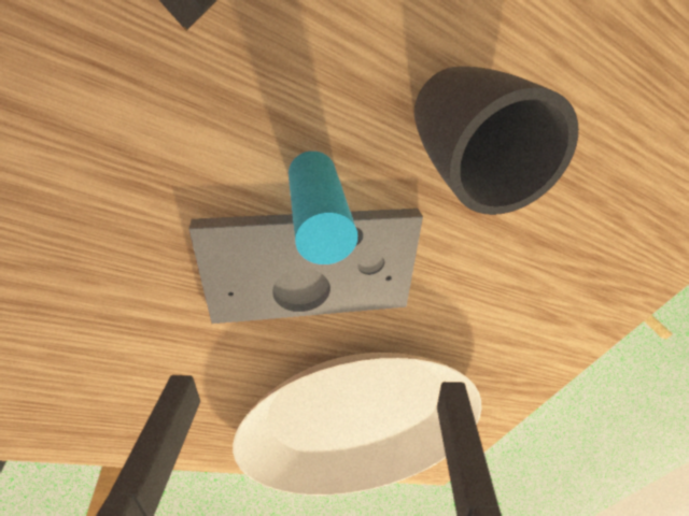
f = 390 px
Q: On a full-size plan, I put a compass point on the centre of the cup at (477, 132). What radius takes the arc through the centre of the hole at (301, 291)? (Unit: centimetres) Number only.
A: 17.1
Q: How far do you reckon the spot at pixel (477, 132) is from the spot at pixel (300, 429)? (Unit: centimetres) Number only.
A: 37.1
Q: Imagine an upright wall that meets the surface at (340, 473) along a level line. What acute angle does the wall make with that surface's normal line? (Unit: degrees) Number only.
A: 43
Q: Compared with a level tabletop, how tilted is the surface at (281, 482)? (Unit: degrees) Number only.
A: 53
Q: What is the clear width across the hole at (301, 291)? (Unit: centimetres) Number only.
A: 4.6
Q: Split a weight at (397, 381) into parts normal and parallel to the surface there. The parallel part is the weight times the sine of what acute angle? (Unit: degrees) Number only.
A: 0
